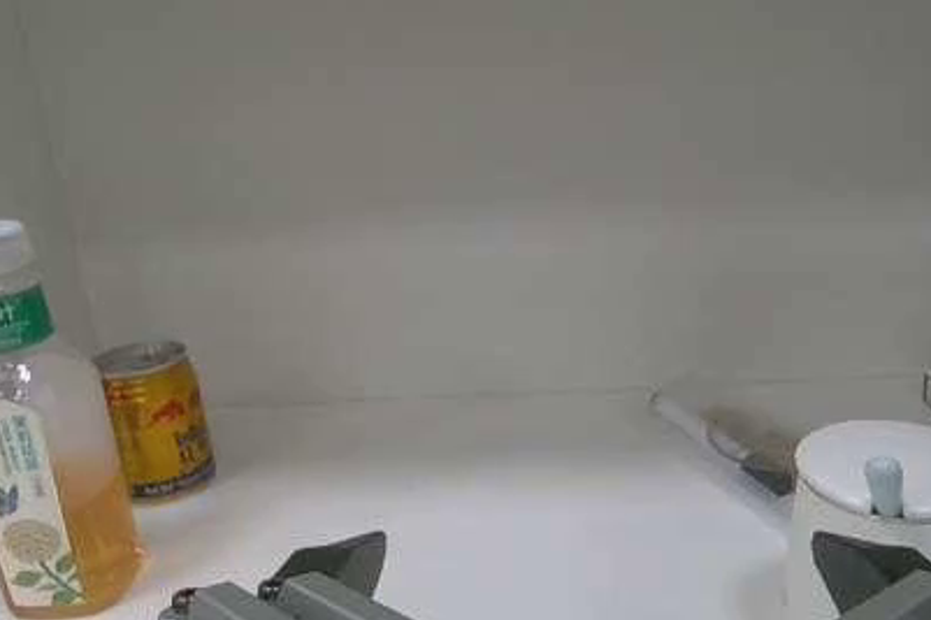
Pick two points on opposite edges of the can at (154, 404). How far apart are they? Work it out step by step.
Actual span ≈ 9.8 cm
Edges: (139, 344), (177, 492)
Span in pixels = √((177 - 139)² + (492 - 344)²) = 153 px
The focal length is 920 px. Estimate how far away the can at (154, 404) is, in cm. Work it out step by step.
Distance = focal length · actual span / span in pixels = 920 · 9.8 / 153 = 58.9 cm
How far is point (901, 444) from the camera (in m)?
0.407
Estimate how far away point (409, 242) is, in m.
0.678
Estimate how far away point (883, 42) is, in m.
0.622
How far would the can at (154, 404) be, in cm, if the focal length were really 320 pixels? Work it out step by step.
Distance = focal length · actual span / span in pixels = 320 · 9.8 / 153 = 20.5 cm
